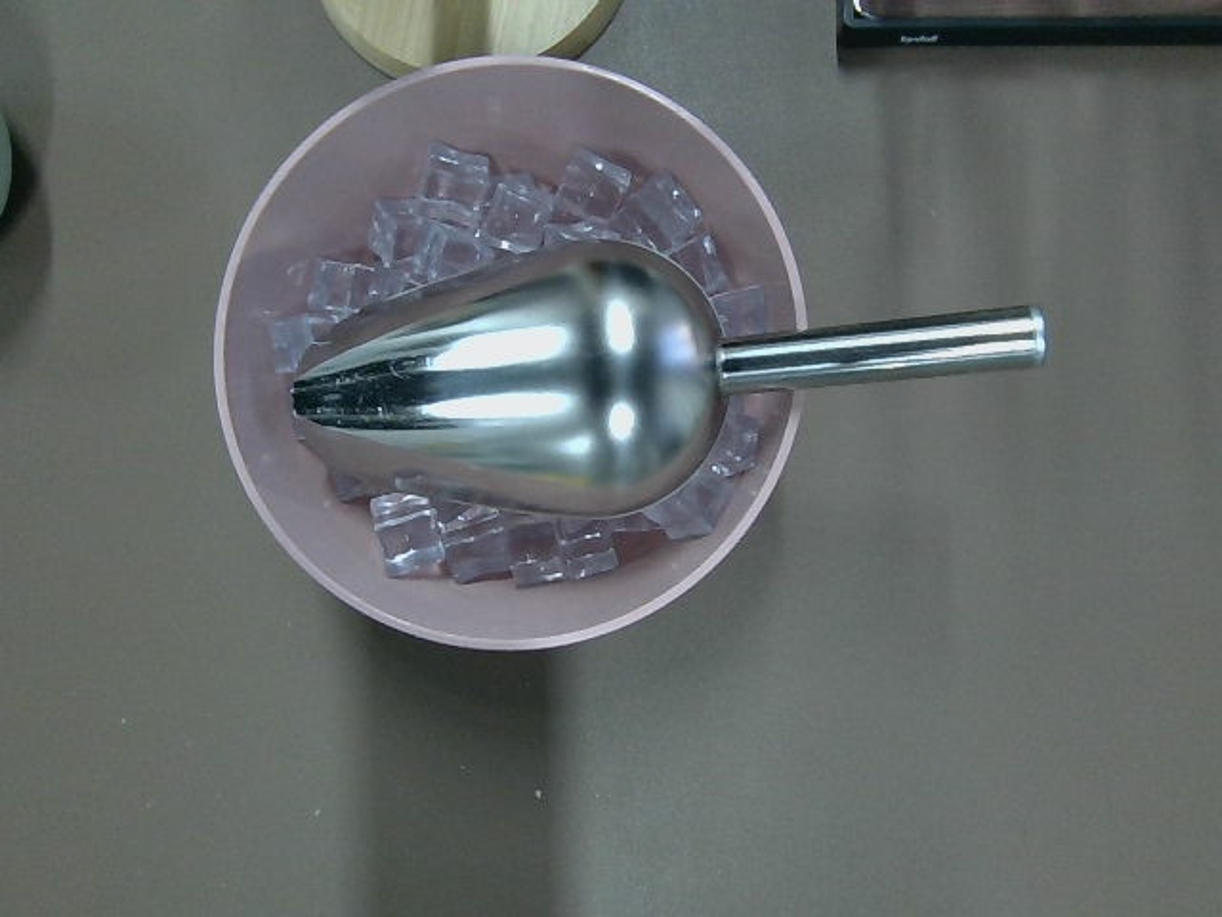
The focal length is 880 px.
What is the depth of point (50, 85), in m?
0.41
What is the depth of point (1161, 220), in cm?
37.6
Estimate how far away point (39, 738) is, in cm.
39.7
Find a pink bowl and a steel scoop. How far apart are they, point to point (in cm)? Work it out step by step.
Pink bowl: pixel (520, 109), depth ≈ 31.9 cm
Steel scoop: pixel (558, 381), depth ≈ 28.0 cm
Gap across the image ≈ 10.3 cm
Depth gap = 31.9 - 28.0 = 3.9 cm
Straight-line distance = √(gap across the image² + depth gap²) = √(10.3² + 3.9²) = 11.0 cm
